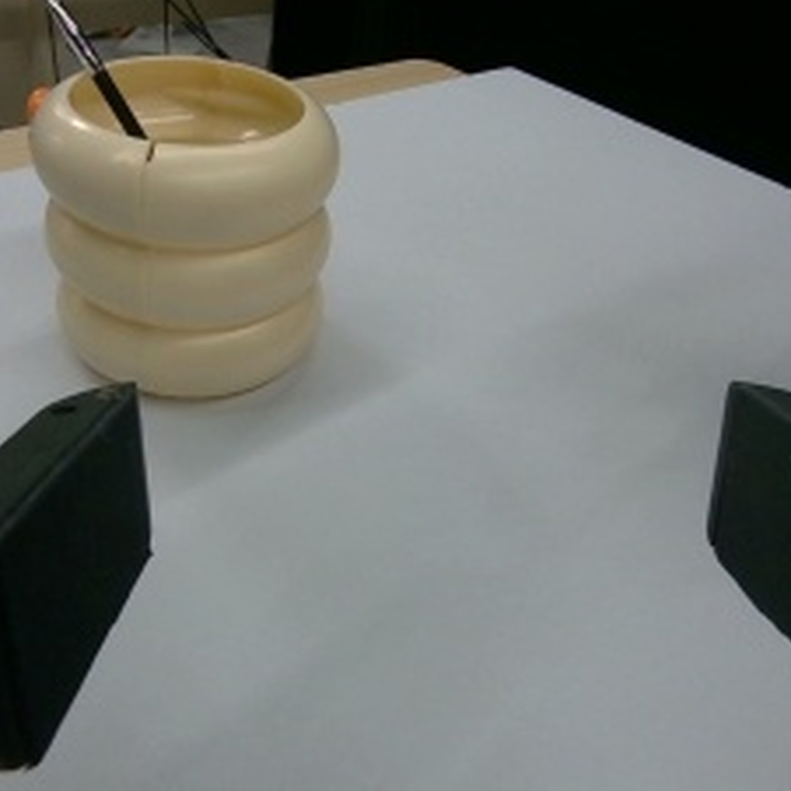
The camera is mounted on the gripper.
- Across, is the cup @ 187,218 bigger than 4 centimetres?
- yes
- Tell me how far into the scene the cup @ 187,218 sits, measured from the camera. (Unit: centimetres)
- about 22.9 centimetres
